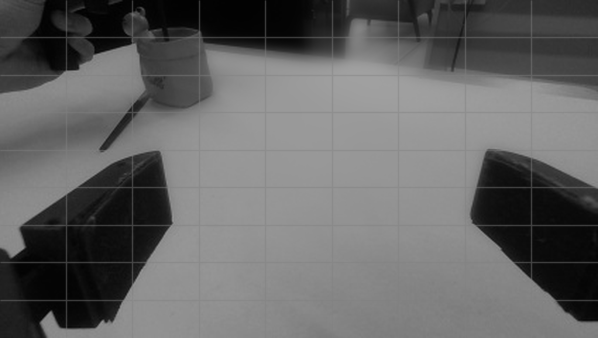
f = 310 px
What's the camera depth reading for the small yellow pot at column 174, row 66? 34.3 cm
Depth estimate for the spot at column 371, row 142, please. 28.4 cm
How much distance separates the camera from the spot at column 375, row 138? 29.0 cm
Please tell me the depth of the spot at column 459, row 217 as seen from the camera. 20.1 cm
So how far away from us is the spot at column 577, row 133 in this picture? 27.1 cm
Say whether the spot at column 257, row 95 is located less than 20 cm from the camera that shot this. no
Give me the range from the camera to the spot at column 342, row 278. 17.1 cm
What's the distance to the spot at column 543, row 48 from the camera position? 122.8 cm
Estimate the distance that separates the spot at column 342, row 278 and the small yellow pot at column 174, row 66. 29.6 cm
